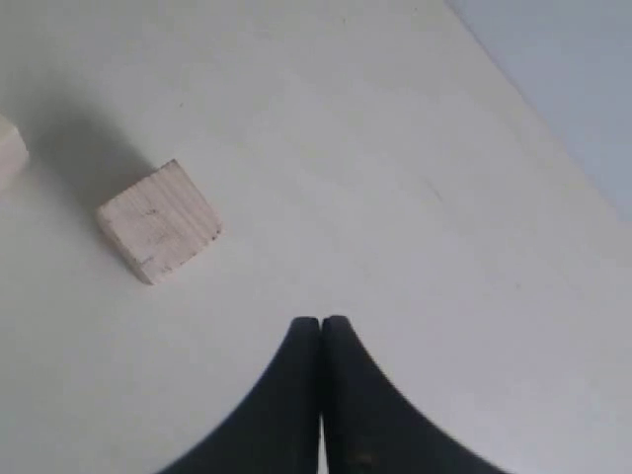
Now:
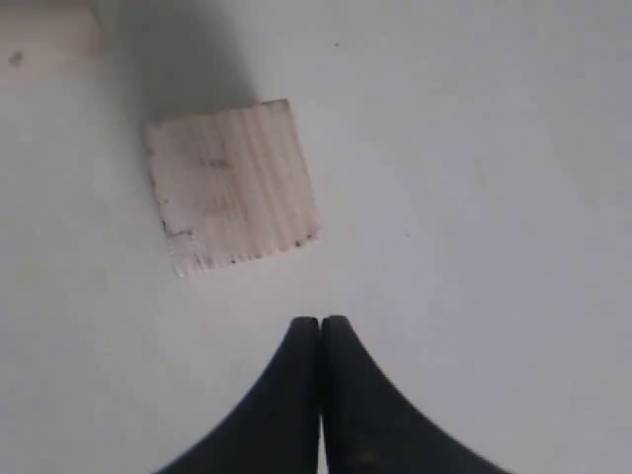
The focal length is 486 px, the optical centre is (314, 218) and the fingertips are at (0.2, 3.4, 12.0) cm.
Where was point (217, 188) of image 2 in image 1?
[156, 226]
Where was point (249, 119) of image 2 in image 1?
[157, 179]
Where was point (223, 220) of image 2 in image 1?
[167, 243]
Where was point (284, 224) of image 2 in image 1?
[202, 230]
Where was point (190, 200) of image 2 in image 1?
[144, 240]
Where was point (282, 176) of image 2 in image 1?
[189, 203]
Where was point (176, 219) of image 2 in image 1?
[140, 254]
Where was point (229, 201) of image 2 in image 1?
[166, 231]
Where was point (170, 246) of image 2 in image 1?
[141, 271]
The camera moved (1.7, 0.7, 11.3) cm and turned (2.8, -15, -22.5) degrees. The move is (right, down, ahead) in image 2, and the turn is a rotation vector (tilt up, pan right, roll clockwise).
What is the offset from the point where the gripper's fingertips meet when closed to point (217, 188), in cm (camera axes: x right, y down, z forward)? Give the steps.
In image 1: (156, 226)
Lens distortion: small
Without the rotation = (156, 226) rotated by (-2.8, 15, 22.5) degrees = (289, 214)
Shift in x = 289 - 217 = 72 px
Pixels from centre = 289 - 314 = -25 px
Depth = (focal length * move right - pixels from centre * move ahead) / shift = (486 * 1.7 - (-25) * 11.3) / 72 = (826.2 - (-282.5)) / 72 = 1108.7 / 72 = 15.4 cm
Right of the camera = (x - centre x) * depth / focal length = (217 - 314) * 15.4 / 486 = -3.1 cm
Down from the camera = (y - centre y) * depth / focal length = (188 - 218) * 15.4 / 486 = -1.0 cm
Offset = (right, down, depth) - fingertips = (-3.1, -1.0, 15.4) - (0.2, 3.4, 12.0) = (-3.3, -4.4, 3.4) cm
Between the fingers? no
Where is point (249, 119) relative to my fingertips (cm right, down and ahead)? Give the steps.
In image 1: (157, 179)
Lens distortion: small
Without the rotation = (157, 179) rotated by (-2.8, 15, 22.5) degrees = (307, 173)
Shift in x = 307 - 249 = 58 px
Pixels from centre = 307 - 314 = -7 px
Depth = (focal length * move right - pixels from centre * move ahead) / shift = (486 * 1.7 - (-7) * 11.3) / 58 = (826.2 - (-79.1)) / 58 = 905.3 / 58 = 15.6 cm
Right of the camera = (x - centre x) * depth / focal length = (249 - 314) * 15.6 / 486 = -2.1 cm
Down from the camera = (y - centre y) * depth / focal length = (119 - 218) * 15.6 / 486 = -3.2 cm
Offset = (right, down, depth) - fingertips = (-2.1, -3.2, 15.6) - (0.2, 3.4, 12.0) = (-2.3, -6.6, 3.6) cm
Between the fingers? no
